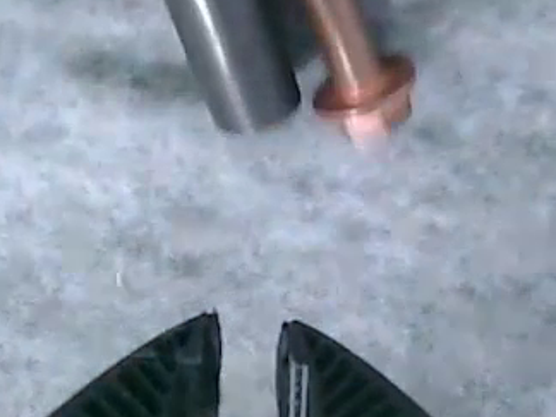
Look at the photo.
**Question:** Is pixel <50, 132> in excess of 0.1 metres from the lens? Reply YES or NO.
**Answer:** YES

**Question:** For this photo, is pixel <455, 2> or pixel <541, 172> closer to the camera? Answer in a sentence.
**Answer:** Looking at pixel <455, 2> and pixel <541, 172>, the camera sits closer to pixel <455, 2>.

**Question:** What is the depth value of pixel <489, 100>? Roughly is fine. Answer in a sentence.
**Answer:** As far as I can tell, pixel <489, 100> is 0.17 metres from the camera.

